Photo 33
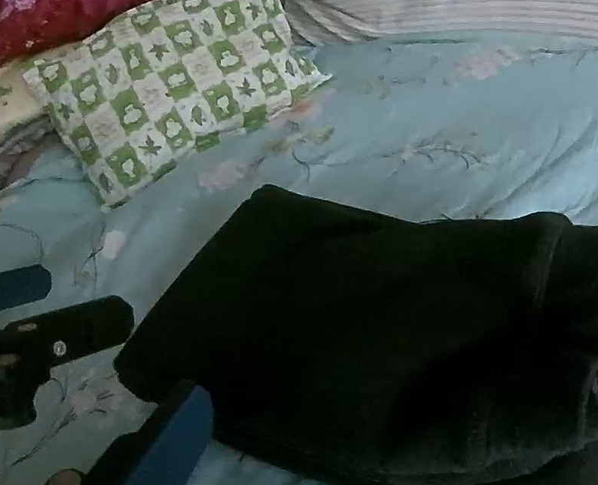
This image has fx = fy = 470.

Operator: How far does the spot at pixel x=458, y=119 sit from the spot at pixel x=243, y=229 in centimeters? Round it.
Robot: 25
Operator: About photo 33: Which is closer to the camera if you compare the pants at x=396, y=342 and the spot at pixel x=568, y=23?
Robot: pants at x=396, y=342
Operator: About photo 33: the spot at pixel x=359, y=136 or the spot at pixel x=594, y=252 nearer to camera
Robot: spot at pixel x=594, y=252
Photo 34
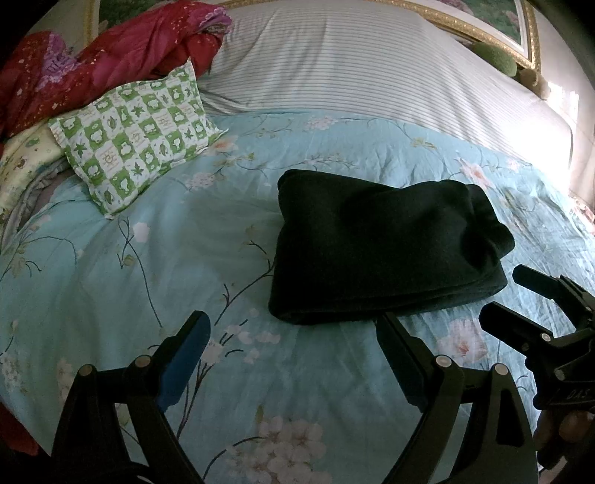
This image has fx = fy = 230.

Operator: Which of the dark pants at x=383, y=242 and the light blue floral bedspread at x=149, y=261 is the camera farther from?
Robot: light blue floral bedspread
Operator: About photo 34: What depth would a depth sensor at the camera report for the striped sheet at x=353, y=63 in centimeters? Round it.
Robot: 41
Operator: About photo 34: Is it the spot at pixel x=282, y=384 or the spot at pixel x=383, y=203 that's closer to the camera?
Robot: spot at pixel x=282, y=384
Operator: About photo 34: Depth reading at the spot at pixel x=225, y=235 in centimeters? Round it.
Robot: 26
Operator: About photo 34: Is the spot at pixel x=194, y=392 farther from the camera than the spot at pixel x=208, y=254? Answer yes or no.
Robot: no
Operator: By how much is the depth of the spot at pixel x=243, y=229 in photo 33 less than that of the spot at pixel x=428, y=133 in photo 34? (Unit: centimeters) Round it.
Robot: 19
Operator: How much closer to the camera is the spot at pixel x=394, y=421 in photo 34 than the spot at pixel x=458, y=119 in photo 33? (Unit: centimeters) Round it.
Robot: 29
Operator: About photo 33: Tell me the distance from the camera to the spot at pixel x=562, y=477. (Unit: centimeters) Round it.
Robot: 12
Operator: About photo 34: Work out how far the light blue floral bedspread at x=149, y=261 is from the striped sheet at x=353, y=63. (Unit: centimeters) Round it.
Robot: 60
